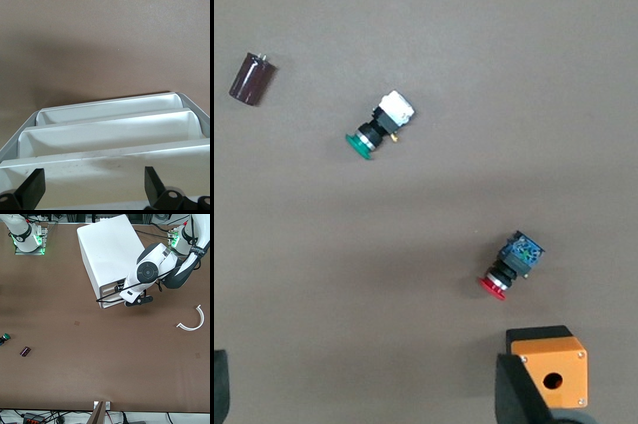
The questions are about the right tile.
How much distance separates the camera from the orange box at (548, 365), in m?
0.521 metres

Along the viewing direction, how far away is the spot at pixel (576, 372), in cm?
52.6 centimetres

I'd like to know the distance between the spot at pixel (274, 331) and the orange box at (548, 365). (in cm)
33.0 centimetres

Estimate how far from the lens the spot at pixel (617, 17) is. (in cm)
50.8 centimetres

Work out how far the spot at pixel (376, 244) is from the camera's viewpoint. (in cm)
54.8 centimetres

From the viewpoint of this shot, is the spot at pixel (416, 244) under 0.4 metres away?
no

